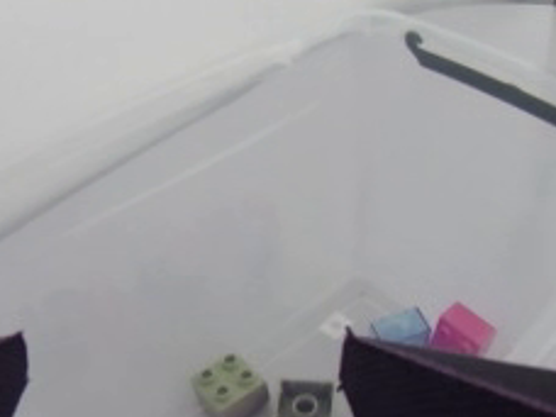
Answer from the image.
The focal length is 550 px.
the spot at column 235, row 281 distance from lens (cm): 28.7
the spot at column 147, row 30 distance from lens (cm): 48.3
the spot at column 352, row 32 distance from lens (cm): 27.8
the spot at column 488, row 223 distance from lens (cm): 28.7
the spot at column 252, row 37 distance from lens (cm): 59.3
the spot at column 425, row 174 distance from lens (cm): 29.7
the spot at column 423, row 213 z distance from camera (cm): 31.0
